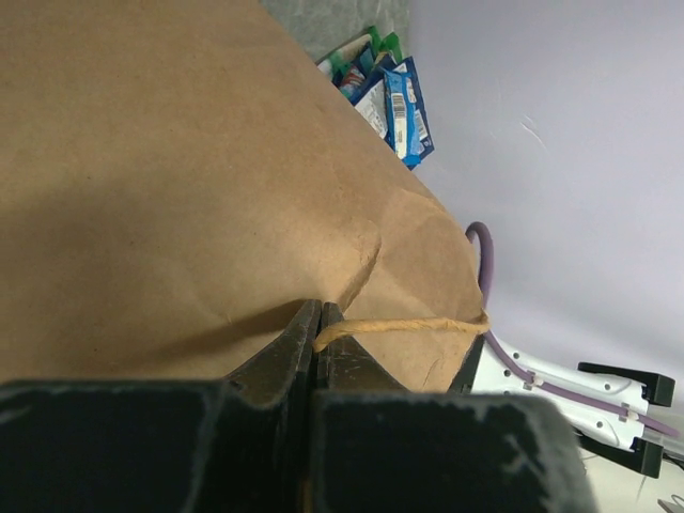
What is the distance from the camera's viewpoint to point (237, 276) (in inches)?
5.50

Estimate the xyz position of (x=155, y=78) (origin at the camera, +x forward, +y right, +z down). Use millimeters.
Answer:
(132, -59, -58)

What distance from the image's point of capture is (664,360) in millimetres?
753

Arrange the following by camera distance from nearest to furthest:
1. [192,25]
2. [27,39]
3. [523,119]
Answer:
[27,39], [192,25], [523,119]

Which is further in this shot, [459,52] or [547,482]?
[459,52]

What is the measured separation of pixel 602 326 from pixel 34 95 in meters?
0.906

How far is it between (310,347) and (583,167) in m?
0.735

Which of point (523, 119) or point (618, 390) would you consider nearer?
point (618, 390)

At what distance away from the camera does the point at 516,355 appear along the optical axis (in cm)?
37.2

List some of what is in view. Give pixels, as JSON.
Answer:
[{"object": "thin string handle", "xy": [406, 324]}]

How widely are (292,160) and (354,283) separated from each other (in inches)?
2.10

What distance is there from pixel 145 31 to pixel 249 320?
10.0 cm

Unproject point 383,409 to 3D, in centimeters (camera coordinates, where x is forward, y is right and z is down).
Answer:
(3.4, 0.3, 1.2)

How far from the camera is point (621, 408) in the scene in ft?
1.219

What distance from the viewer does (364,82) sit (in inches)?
20.23

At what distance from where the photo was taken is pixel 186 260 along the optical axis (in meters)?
0.131

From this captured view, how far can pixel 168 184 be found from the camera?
130mm

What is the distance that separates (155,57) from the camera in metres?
0.133
